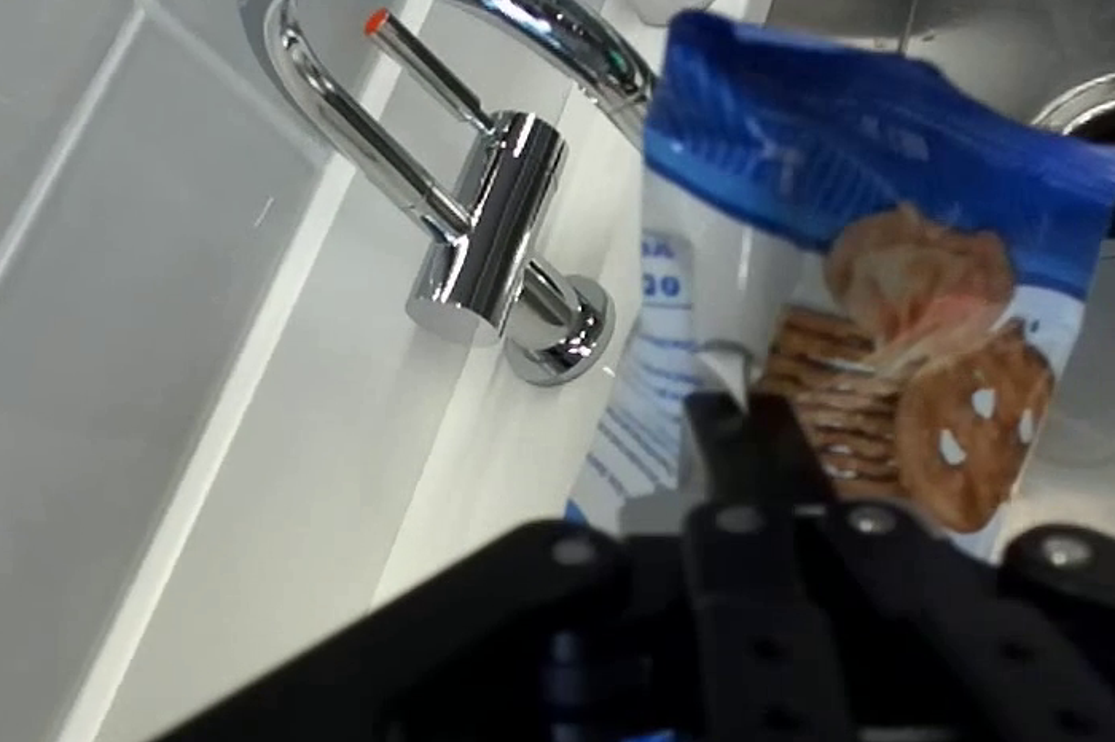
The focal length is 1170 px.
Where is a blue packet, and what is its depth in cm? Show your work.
Pixel: (876, 225)
Opposite edges: (644, 268), (1064, 361)
Size in pixels = √((1064 - 644)² + (361 - 268)²) = 430 px
Real size ≈ 6.4 cm
Distance from the camera = focal length × real size / size in pixels = 1170 × 6.4 / 430 = 17.4 cm
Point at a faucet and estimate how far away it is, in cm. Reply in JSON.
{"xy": [494, 292], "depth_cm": 46.3}
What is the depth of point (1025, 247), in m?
0.17
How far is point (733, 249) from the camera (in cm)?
16.3
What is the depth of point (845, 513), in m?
0.13
